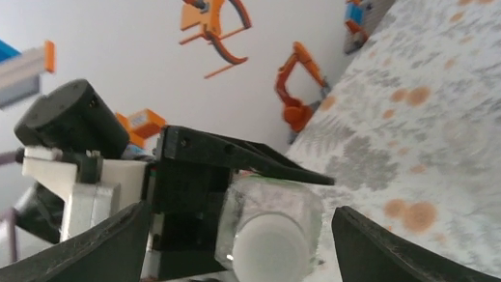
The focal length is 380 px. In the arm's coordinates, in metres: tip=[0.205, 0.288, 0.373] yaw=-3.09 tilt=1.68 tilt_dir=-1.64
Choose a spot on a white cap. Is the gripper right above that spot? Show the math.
White cap: at (271, 256)
Going straight down, the gripper lands at: (269, 229)
Error right in the picture ≈ -0.006 m
Error up in the picture ≈ -0.007 m
Picture right, in the arm's axes = (cos(yaw), sin(yaw)) = (cos(-3.09), sin(-3.09)) = (-0.999, -0.052)
Picture up, in the arm's axes = (-sin(yaw), cos(yaw)) = (0.052, -0.999)
Move = error right × picture right + error up × picture up = -0.006 × (-0.999, -0.052) + (-0.007) × (0.052, -0.999) = (0.006, 0.007) m
Target = tip + move = (0.205, 0.288) + (0.006, 0.007) = (0.211, 0.295) m
Length of the move = √(0.006² + 0.007²) = 0.009 m
Lined up (within 0.02 m)? 0.009 < 0.02, so yes
